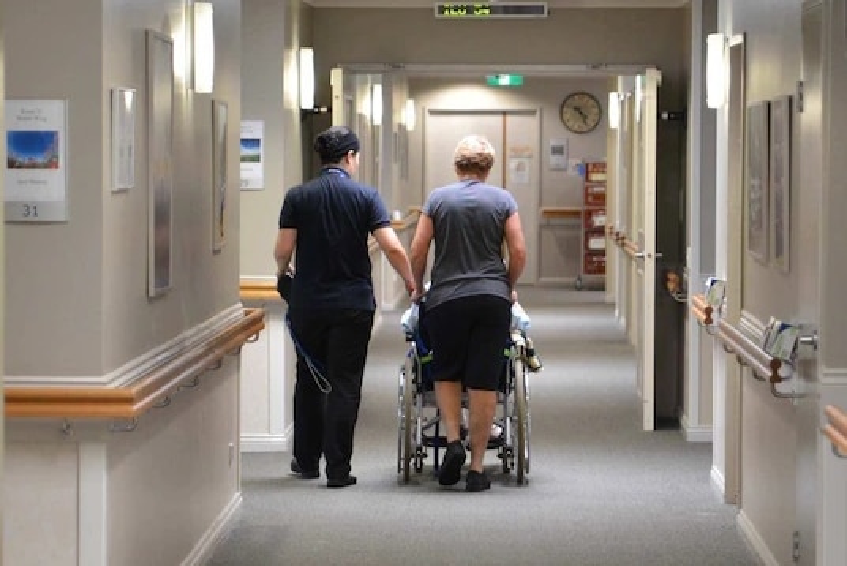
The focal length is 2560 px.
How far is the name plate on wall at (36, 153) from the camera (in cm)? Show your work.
Edges: (36, 99), (36, 221)
Physical size: about 34.1 cm
Size in the image = 221 - 99 = 122 px
Distance = focal length * physical size / size in the image = 2560 * 34.1 / 122 = 715.5 cm
